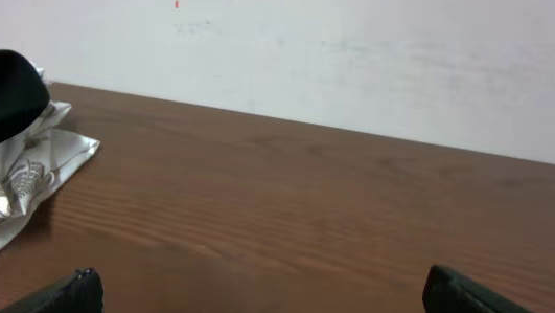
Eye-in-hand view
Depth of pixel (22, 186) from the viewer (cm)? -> 27.9
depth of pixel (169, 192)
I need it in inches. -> 15.3
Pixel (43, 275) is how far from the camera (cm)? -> 26.8
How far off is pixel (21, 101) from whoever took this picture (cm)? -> 27.9
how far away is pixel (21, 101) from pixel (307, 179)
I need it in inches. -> 12.9
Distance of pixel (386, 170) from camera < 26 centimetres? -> nope
